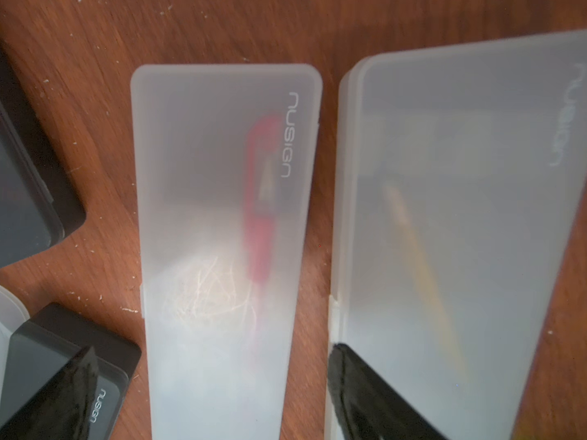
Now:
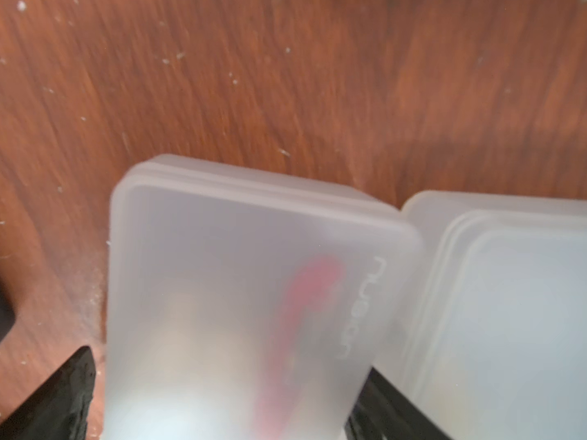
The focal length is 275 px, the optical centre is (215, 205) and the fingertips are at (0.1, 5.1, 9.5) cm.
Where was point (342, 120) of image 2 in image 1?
[281, 27]
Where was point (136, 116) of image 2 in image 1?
[148, 53]
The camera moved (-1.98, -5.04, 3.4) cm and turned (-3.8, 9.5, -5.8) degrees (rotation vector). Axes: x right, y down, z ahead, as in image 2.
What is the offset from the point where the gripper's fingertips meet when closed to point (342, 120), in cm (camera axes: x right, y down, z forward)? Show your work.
Match in image 1: (281, 27)
Lens distortion: small, but non-square pixels can throw off triangulation
Depth ≈ 7.6 cm
Right of the camera ≈ 3.5 cm
Down from the camera ≈ -2.2 cm
Offset = (right, down, depth) − fingertips = (3.5, -2.2, 7.6) − (0.1, 5.1, 9.5) = (3.4, -7.3, -1.9) cm
Would the fingertips close on that exact spot? no
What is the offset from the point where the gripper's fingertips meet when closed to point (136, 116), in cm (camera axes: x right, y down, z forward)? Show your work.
Match in image 1: (148, 53)
Lens distortion: small, but non-square pixels can throw off triangulation
Depth ≈ 7.5 cm
Right of the camera = (x − centre x) × depth ÷ focal length = (136 − 215) × 7.5 ÷ 275 = -2.2 cm
Down from the camera = (y − centre y) × depth ÷ focal length = (116 − 205) × 7.5 ÷ 275 = -2.4 cm
Offset = (right, down, depth) − fingertips = (-2.2, -2.4, 7.5) − (0.1, 5.1, 9.5) = (-2.3, -7.5, -2.0) cm
Would the fingertips close on that exact spot? no
